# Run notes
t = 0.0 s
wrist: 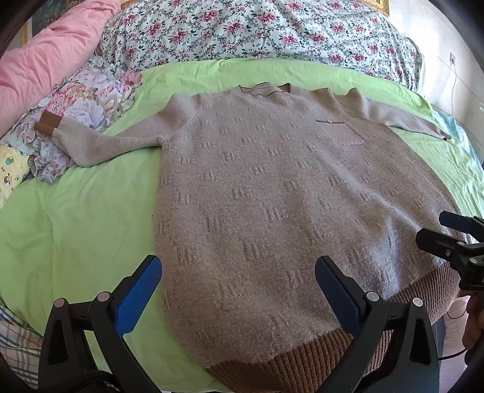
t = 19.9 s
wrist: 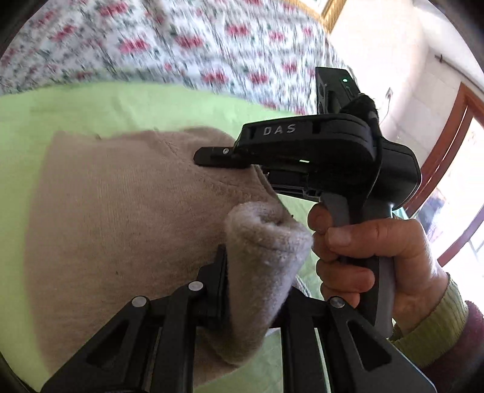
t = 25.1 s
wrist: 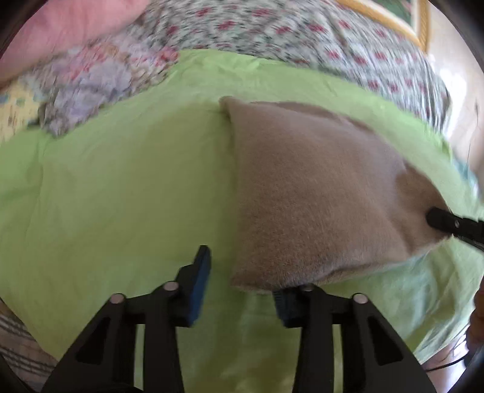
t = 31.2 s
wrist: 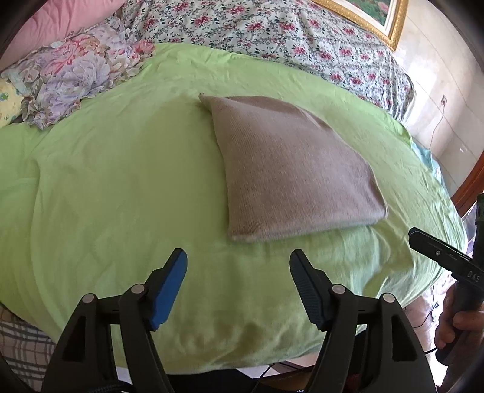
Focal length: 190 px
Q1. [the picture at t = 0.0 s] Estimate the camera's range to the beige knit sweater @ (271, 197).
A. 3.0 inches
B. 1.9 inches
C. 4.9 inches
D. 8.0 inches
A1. D. 8.0 inches

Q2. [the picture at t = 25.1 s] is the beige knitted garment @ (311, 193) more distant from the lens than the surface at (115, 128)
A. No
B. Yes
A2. A. No

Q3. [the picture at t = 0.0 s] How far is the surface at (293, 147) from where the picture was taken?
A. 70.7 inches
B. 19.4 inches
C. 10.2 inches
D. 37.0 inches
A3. C. 10.2 inches

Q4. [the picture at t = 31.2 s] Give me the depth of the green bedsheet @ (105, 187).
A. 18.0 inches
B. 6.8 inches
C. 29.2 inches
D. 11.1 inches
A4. B. 6.8 inches

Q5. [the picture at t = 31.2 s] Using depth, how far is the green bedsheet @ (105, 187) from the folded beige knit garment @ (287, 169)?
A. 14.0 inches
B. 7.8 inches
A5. B. 7.8 inches

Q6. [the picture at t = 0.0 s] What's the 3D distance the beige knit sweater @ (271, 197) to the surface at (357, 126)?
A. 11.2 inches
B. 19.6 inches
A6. A. 11.2 inches

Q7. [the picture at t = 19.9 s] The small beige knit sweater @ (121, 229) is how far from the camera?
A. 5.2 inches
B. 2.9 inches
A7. A. 5.2 inches

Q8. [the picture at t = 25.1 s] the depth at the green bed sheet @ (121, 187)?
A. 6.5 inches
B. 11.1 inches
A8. A. 6.5 inches

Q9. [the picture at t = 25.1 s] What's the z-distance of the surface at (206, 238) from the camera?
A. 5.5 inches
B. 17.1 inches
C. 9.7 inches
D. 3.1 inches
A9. A. 5.5 inches

